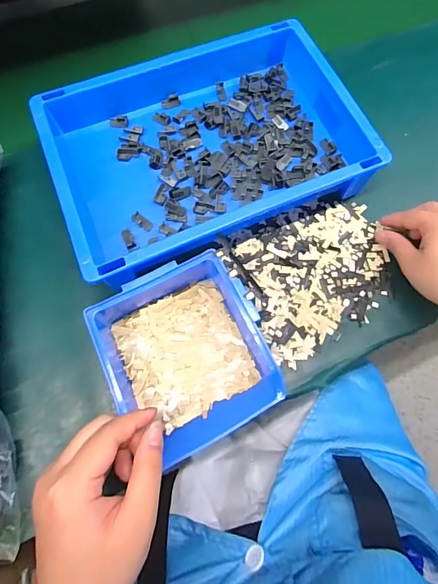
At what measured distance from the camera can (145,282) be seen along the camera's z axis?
341 mm

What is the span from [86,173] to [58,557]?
0.326m

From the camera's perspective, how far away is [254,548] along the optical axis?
0.409 m

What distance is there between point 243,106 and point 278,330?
253 mm

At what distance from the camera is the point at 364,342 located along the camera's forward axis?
39.1 cm

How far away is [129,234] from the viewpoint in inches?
15.60

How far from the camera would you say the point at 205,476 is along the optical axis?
1.798 ft

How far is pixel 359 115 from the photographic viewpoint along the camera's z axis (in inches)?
14.68

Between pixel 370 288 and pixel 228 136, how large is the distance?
0.222 m

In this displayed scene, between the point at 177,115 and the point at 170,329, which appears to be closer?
the point at 170,329

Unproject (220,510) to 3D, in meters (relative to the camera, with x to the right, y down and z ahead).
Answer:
(0.004, 0.239, 0.516)

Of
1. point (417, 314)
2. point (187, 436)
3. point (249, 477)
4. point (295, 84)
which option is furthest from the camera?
point (249, 477)

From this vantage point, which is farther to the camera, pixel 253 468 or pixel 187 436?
pixel 253 468

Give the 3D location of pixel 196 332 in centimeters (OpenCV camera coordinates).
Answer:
(-2.0, 3.2, 38.2)

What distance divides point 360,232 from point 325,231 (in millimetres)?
38

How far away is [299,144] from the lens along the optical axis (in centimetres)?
41.7

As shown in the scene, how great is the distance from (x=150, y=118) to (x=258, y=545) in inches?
17.08

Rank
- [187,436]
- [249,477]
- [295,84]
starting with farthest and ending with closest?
[249,477] > [295,84] > [187,436]

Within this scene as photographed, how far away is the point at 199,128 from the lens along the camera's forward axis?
42.1 cm

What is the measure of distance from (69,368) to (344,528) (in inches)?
11.44

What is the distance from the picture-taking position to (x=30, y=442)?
1.238ft

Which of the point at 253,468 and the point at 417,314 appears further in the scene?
the point at 253,468

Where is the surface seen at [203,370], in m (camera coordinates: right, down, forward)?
(-0.013, 0.063, 0.374)
